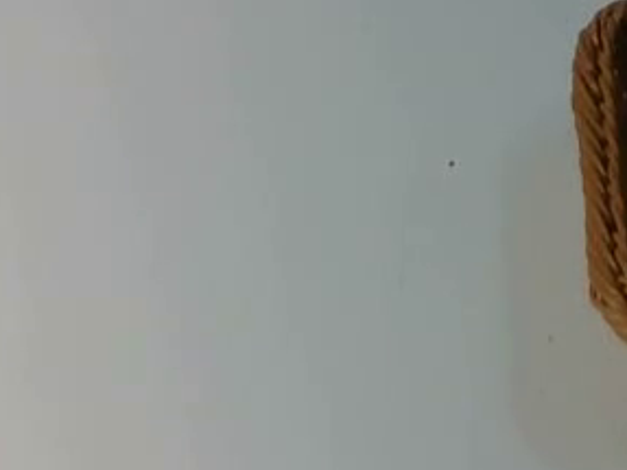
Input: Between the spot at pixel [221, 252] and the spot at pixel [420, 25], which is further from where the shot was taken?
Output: The spot at pixel [420, 25].
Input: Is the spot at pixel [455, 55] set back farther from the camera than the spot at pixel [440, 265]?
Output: Yes.
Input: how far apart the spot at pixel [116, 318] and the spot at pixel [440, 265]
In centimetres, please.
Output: 13.4 centimeters.
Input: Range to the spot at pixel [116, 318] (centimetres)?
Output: 56.3 centimeters.
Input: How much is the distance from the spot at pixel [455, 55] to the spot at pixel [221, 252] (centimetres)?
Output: 15.9 centimeters.
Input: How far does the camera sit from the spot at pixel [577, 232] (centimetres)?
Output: 55.0 centimeters.
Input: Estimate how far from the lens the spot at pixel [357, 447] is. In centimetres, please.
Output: 49.3 centimeters.
